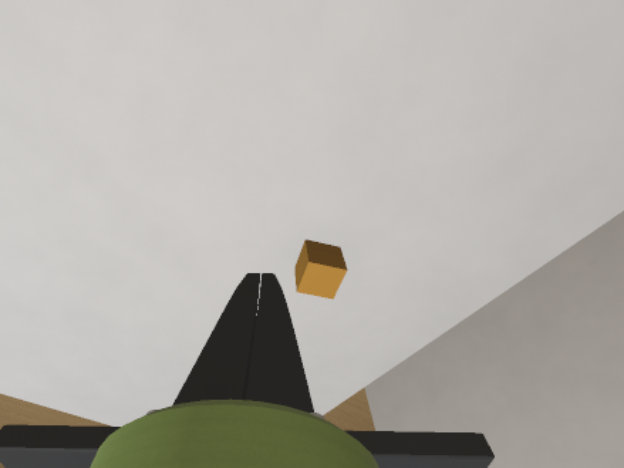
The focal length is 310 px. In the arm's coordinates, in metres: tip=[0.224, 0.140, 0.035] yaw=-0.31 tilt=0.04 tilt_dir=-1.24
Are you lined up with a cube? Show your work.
Cube: at (320, 269)
Spot straight below the gripper: (266, 191)
Offset right in the picture ≈ 0.040 m
Offset up in the picture ≈ -0.050 m
Picture right, in the arm's axes = (cos(yaw), sin(yaw)) = (cos(-0.31), sin(-0.31)) = (0.952, -0.305)
Picture up, in the arm's axes = (-sin(yaw), cos(yaw)) = (0.305, 0.952)
Move = offset right × picture right + offset up × picture up = 0.040 × (0.952, -0.305) + (-0.050) × (0.305, 0.952) = (0.023, -0.060) m
Goal = tip + move = (0.224, 0.140) + (0.023, -0.060) = (0.247, 0.080) m
Length of the move = √(0.023² + (-0.060)²) = 0.064 m
Lined up (within 0.02 m)? 0.064 ≥ 0.02, so no
